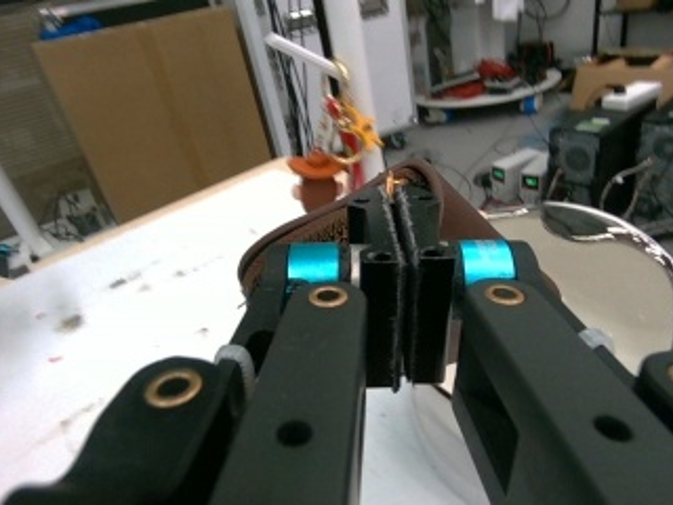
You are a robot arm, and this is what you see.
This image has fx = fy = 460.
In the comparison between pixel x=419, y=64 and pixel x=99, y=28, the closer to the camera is pixel x=99, y=28.
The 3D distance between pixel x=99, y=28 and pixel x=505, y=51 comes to 2.61 m.
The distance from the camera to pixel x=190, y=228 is 0.60 m.
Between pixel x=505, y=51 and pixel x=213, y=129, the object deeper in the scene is pixel x=505, y=51.
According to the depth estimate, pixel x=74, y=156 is 2.20 m from the camera.
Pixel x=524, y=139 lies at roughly 2.52 m from the camera.
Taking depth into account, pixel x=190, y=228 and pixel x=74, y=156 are 1.96 m apart.
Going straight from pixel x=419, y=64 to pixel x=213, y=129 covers 1.61 m.
